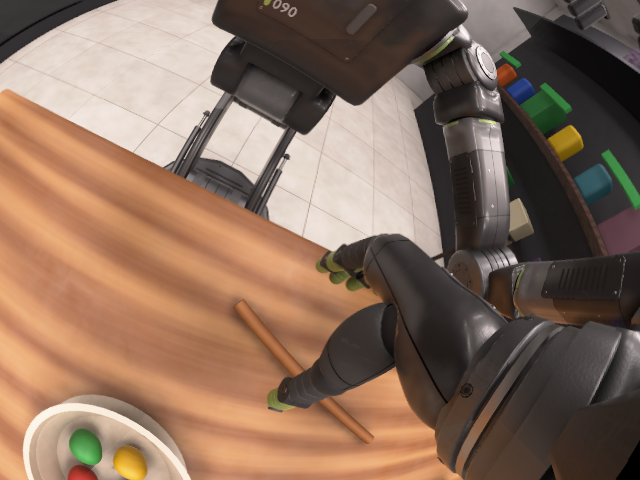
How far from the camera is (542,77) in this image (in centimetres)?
205.0

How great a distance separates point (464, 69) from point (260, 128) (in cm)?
146.4

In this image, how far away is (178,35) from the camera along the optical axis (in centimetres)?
142.1

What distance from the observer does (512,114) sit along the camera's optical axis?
2462 millimetres

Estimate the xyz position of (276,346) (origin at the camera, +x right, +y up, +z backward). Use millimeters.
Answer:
(-47, -116, -259)

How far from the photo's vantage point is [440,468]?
0.32 metres

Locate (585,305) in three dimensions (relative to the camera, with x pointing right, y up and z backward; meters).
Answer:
(0.237, -0.058, -0.134)

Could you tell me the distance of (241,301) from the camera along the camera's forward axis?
258mm

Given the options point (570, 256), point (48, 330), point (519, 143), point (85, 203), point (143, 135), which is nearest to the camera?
point (48, 330)

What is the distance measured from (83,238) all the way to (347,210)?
61.15 inches

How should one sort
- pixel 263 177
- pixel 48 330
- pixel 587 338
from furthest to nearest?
pixel 263 177, pixel 48 330, pixel 587 338

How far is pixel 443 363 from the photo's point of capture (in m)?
0.06

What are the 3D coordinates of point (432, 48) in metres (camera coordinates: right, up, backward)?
(0.145, 0.246, -0.242)

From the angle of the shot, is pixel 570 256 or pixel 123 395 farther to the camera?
pixel 570 256

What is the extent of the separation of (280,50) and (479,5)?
533.6cm

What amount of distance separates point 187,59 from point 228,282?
6.467 feet

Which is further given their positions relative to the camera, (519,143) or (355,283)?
(519,143)

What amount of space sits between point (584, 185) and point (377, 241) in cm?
225.9

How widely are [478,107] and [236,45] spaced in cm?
41.8

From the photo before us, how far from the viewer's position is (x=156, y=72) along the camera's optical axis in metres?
1.19

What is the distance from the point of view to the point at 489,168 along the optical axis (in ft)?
0.95

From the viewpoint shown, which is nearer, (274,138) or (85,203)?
(85,203)

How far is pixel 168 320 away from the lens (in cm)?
21.9
